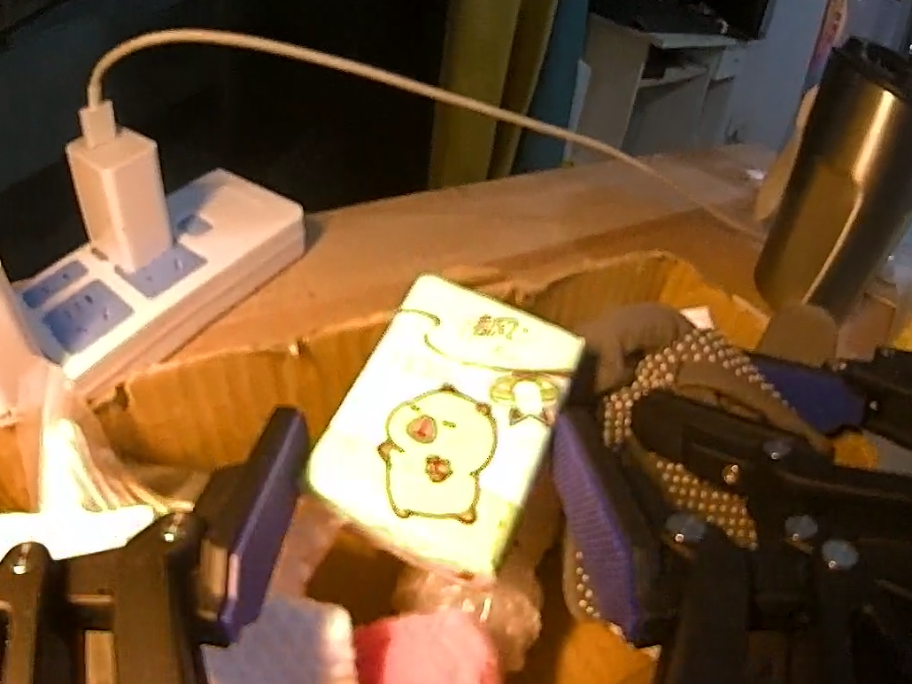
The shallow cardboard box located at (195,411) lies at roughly 13.6 cm from the camera.
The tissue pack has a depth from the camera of 11.0 cm.
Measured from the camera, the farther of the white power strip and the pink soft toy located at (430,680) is the white power strip.
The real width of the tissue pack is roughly 4.5 cm.
